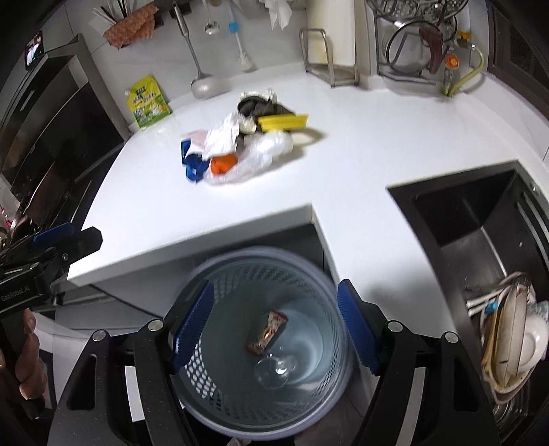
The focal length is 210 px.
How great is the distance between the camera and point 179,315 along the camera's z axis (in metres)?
0.082

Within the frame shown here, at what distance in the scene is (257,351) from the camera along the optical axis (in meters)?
0.432

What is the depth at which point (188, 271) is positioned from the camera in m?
0.339

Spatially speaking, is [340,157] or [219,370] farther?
[219,370]

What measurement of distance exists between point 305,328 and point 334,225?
0.311 metres

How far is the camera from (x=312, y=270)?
0.847 feet

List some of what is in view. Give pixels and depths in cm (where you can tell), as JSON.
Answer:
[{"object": "grey-blue mesh bin", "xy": [206, 381]}, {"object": "snack wrapper", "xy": [268, 330], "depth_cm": 44.8}, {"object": "black sink", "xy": [479, 219]}, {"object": "clear cup", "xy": [274, 368]}]

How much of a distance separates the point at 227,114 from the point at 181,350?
1.625ft

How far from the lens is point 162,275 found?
1.125ft

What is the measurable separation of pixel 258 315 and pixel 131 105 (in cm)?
78.0

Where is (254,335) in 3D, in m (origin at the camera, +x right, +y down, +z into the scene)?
(-0.049, 0.236, 0.453)

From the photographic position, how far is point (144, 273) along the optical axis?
33.0cm

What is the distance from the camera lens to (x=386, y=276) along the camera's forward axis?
17.3 cm

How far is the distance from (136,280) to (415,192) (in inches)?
19.20

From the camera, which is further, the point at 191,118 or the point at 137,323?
the point at 137,323

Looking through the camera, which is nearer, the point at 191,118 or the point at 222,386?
the point at 222,386

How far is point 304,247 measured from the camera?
32.7 centimetres

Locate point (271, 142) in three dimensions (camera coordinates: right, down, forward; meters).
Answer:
(-0.005, -0.117, 0.252)
